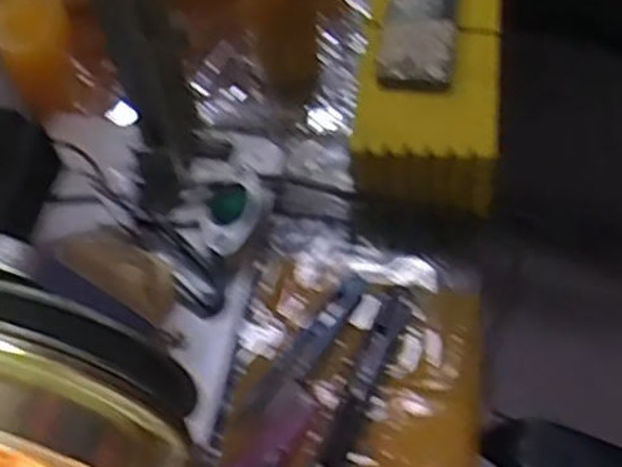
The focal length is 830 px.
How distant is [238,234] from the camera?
1.510 feet

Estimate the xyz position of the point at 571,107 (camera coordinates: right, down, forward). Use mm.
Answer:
(407, -199, 1301)

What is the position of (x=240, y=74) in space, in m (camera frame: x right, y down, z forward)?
(-0.051, -0.116, 0.594)

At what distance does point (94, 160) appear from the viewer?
1.680 feet

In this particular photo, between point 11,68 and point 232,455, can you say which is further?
point 11,68

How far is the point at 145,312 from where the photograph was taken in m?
0.436

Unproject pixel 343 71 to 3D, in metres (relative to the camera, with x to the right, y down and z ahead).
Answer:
(0.023, -0.116, 0.591)

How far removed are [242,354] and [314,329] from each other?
0.042 m

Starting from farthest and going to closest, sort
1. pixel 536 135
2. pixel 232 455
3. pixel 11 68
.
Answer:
pixel 536 135, pixel 11 68, pixel 232 455

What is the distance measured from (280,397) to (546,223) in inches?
44.98

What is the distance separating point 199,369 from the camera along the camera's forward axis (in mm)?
448

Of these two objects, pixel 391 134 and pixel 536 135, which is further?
pixel 536 135

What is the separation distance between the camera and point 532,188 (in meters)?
1.446

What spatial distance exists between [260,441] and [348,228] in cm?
14.2

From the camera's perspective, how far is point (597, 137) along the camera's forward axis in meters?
1.337

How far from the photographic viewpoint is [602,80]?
1.243 m

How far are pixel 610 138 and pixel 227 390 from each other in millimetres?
1053

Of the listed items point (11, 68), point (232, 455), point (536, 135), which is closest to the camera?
point (232, 455)

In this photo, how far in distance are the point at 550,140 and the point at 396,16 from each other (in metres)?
0.922

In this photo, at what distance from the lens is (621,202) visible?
4.712 feet

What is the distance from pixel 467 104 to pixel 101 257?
0.220 meters

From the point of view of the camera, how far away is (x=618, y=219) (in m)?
1.460
